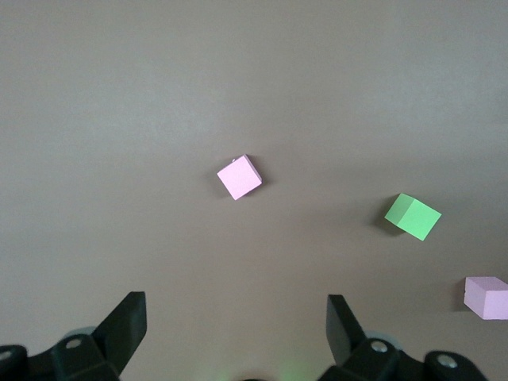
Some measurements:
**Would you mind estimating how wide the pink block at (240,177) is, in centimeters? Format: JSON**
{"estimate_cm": 6.5}

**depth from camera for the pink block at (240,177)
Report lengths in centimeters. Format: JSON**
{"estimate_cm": 55.9}

